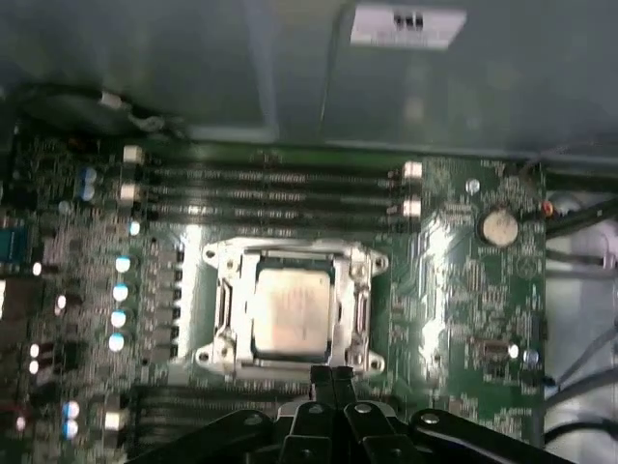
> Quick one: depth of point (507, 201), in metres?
0.219 metres
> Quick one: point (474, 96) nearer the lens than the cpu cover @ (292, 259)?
yes
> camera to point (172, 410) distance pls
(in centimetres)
20.3 centimetres
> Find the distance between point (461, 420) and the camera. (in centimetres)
10.6 centimetres
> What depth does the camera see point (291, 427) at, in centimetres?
10.6 centimetres
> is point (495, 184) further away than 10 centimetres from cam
yes
